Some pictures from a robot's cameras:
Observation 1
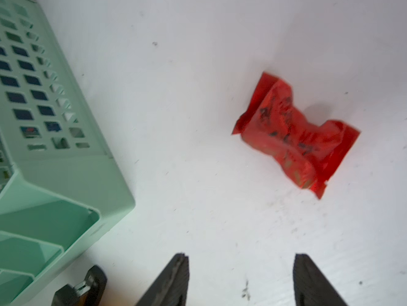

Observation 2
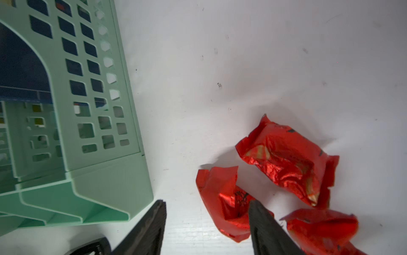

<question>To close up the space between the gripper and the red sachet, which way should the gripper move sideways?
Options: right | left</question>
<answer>right</answer>
